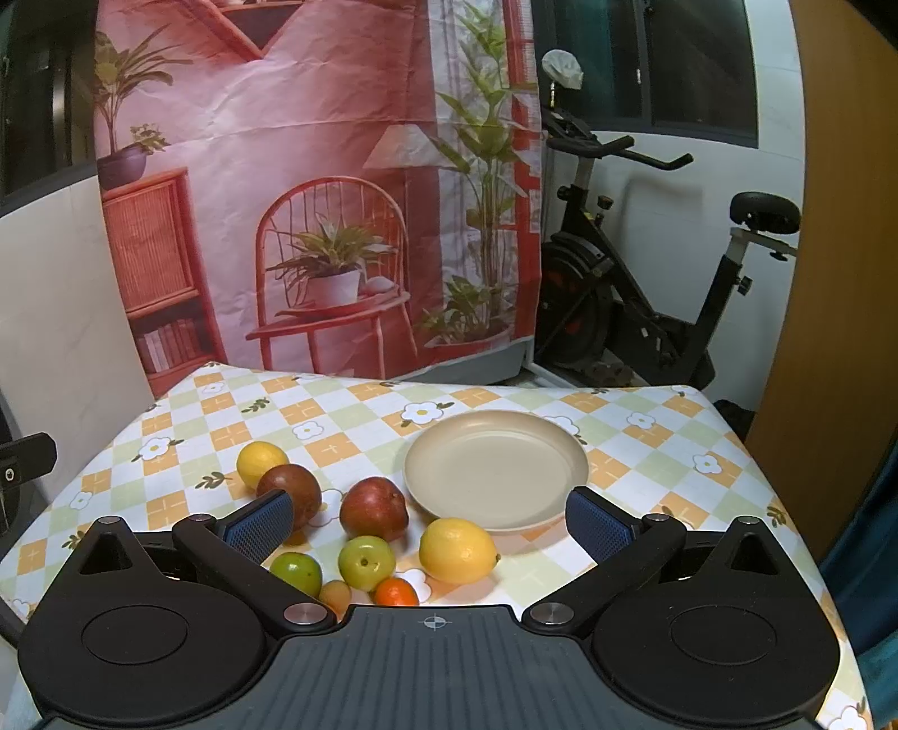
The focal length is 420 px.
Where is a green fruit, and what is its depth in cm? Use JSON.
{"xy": [366, 561], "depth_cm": 31.3}
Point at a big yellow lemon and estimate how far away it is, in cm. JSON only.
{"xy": [456, 551], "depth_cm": 30.9}
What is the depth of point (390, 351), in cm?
121.6
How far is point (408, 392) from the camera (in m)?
0.624
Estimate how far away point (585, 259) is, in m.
1.287
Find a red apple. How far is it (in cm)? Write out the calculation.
Location: (372, 508)
Edges: (341, 503), (407, 511)
Apparent size = √((407 − 341)² + (511 − 503)²) = 66 px
Real size ≈ 5.9 cm
Distance from the camera = focal length × real size / apparent size = 420 × 5.9 / 66 = 37.5 cm
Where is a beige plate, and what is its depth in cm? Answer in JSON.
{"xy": [500, 470], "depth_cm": 45.3}
